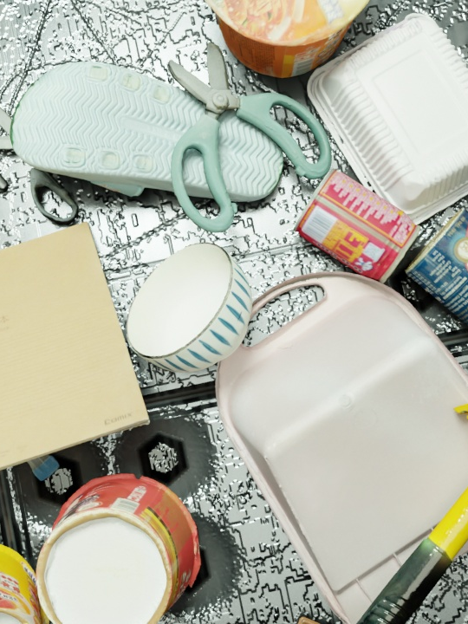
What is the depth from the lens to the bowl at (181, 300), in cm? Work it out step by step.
Opposite edges: (194, 244), (193, 373)
Real size across the view ≈ 11.3 cm
Apparent size = √((194 - 193)² + (373 - 244)²) = 129 px
Focal length ≈ 800 px
Distance from the camera = focal length · real size / apparent size = 800 · 11.3 / 129 = 70.1 cm
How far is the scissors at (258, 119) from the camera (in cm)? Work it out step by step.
Opposite edges: (210, 42), (210, 231)
Real size across the view ≈ 16.6 cm
Apparent size = 231 - 42 = 189 px
Distance from the camera = focal length · real size / apparent size = 800 · 16.6 / 189 = 70.3 cm
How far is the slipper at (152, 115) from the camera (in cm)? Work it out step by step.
Opposite edges: (19, 101), (279, 178)
Real size across the view ≈ 24.6 cm
Apparent size = √((279 - 19)² + (178 - 101)²) = 271 px
Distance from the camera = focal length · real size / apparent size = 800 · 24.6 / 271 = 72.6 cm
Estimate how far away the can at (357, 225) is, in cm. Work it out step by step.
Opposite edges: (312, 198), (404, 257)
Real size across the view ≈ 9.6 cm
Apparent size = √((404 - 312)² + (257 - 198)²) = 109 px
Distance from the camera = focal length · real size / apparent size = 800 · 9.6 / 109 = 70.5 cm
